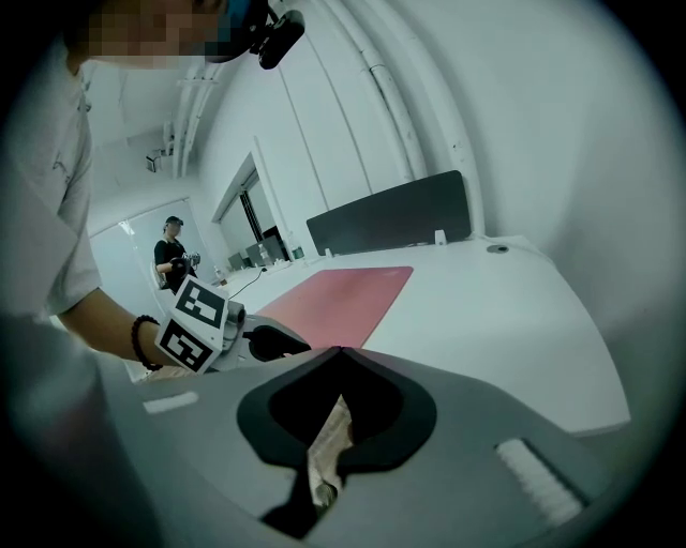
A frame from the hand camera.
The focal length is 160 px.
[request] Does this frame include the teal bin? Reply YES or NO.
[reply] NO
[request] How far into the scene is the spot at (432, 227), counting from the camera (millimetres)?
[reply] about 552 mm
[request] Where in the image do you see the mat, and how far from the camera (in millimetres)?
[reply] (337, 295), 470 mm
